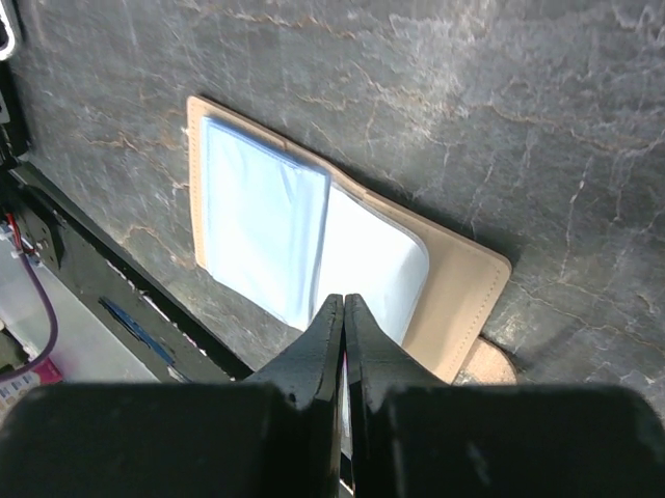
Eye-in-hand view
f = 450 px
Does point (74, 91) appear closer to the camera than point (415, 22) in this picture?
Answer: No
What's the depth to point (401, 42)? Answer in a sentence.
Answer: It's about 137 mm away.
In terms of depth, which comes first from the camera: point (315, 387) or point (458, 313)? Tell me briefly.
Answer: Closer: point (315, 387)
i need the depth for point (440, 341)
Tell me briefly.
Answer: 184 mm or so.
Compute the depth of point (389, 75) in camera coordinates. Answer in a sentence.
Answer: It's about 145 mm away.
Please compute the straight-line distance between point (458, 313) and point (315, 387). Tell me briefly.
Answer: Close to 111 mm.
